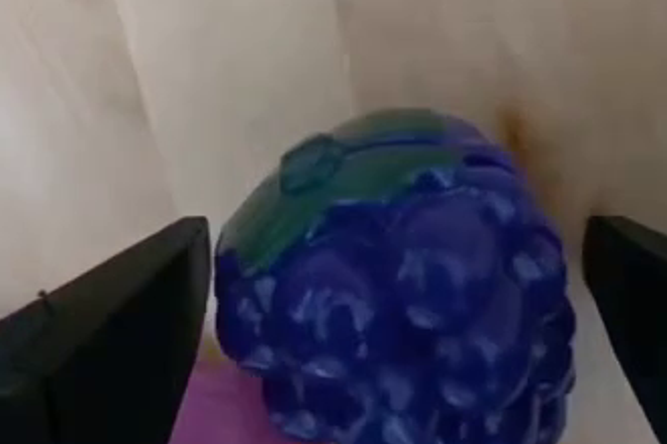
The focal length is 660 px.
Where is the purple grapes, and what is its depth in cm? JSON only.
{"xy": [395, 293], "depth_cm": 7.7}
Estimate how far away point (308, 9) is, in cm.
11.6
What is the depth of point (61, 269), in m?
0.158
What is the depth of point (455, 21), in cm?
10.7
